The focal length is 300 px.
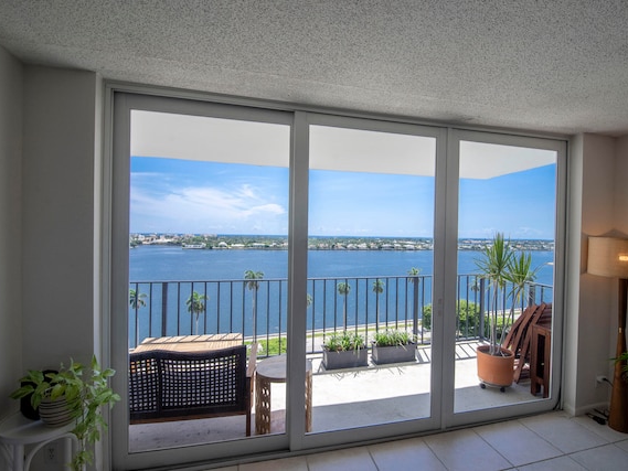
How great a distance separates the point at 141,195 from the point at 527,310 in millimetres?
3332

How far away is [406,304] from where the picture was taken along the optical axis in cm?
247

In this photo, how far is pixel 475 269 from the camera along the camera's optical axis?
2.54 metres

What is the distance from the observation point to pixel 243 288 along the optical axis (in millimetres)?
2150

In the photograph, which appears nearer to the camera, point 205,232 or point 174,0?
point 174,0

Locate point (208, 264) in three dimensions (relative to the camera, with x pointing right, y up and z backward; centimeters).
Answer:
(-73, -20, -210)

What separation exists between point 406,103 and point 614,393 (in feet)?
9.43

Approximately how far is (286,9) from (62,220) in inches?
63.5

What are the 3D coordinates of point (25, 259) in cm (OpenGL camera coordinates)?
(-157, -13, -170)

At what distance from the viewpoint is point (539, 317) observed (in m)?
2.71

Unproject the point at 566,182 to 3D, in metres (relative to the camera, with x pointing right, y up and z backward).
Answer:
(2.29, 0.48, -2.65)

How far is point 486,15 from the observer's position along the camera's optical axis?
119 cm

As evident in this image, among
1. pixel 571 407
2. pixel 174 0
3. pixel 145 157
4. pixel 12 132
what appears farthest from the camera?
pixel 571 407

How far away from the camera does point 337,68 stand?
1635 mm

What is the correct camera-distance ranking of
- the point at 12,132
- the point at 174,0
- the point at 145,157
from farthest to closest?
the point at 145,157 > the point at 12,132 > the point at 174,0

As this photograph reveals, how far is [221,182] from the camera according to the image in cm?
209

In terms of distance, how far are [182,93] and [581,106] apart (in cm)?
267

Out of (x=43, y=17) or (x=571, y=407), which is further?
(x=571, y=407)

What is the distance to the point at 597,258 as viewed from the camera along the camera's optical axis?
7.75 ft

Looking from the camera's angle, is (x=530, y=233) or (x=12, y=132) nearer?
(x=12, y=132)

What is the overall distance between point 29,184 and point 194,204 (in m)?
0.84

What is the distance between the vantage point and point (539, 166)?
266cm

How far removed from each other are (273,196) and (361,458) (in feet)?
6.36
